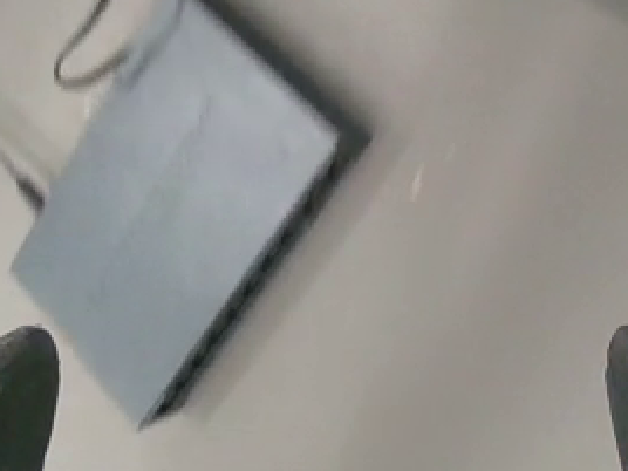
Prompt: how far away is the surface at (200, 8) from the camera in this shot
Response: ~0.358 metres

Prompt: Distance of the surface at (198, 275) from the lens?
Response: ~0.369 metres

Prompt: What's the spatial distance between the surface at (385, 439) and the surface at (558, 462)?
Response: ~0.069 metres

Prompt: What's the camera's distance to the surface at (394, 5)?
Response: ~0.338 metres

Prompt: What depth does the camera see the surface at (350, 434) at?
Response: ~0.367 metres

